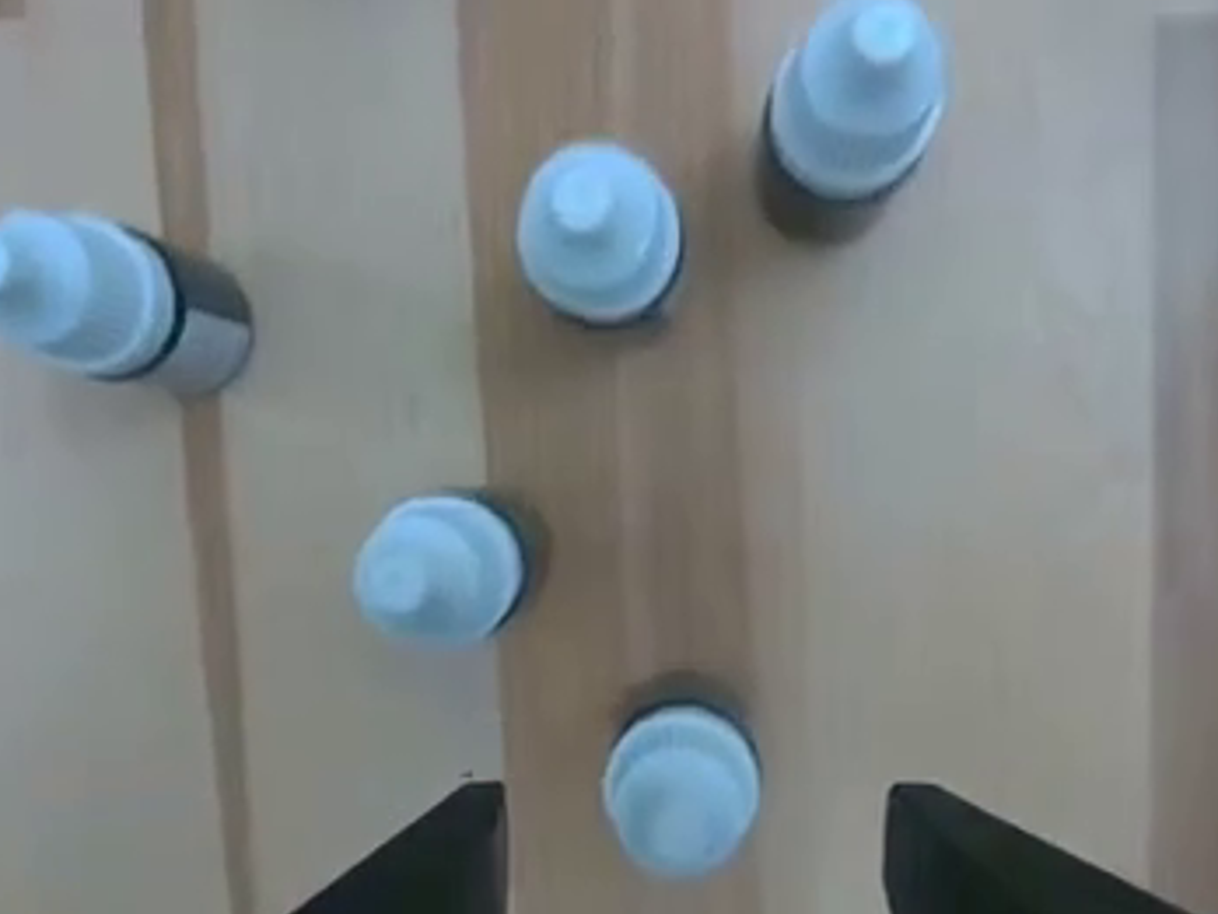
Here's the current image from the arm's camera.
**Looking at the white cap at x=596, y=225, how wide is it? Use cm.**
1.8 centimetres

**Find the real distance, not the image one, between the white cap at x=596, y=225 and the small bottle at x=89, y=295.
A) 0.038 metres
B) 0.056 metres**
B) 0.056 metres

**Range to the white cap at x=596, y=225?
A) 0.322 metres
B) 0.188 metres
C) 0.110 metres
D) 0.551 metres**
C) 0.110 metres

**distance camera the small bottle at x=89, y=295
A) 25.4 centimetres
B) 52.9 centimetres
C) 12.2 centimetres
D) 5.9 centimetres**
C) 12.2 centimetres

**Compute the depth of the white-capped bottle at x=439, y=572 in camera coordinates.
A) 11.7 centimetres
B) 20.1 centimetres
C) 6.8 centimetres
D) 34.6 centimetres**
A) 11.7 centimetres

